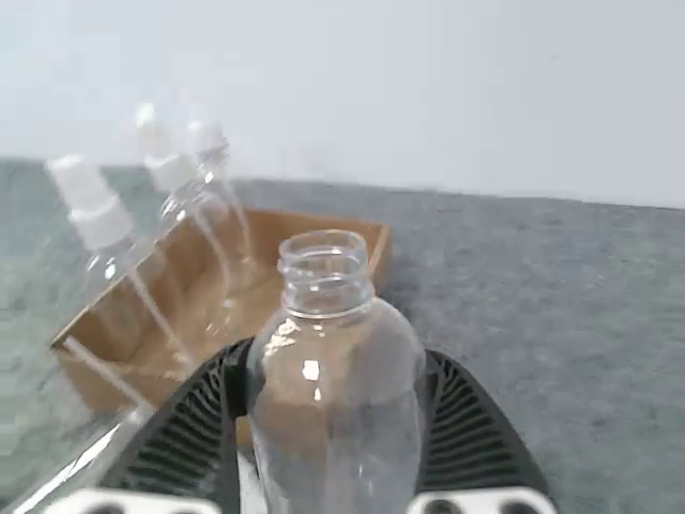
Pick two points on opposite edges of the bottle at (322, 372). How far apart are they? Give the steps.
True size ≈ 4.2 cm
Edge pixels: (247, 372), (424, 372)
Apparent size = 424 - 247 = 177 px
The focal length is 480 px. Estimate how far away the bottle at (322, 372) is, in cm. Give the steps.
Depth = focal length · true size / apparent size = 480 · 4.2 / 177 = 11.4 cm
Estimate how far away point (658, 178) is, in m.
0.433
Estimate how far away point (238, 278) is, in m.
0.370
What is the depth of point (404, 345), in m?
0.113
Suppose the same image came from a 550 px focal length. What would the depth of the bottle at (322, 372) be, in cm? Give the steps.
Depth = focal length · true size / apparent size = 550 · 4.2 / 177 = 13.1 cm
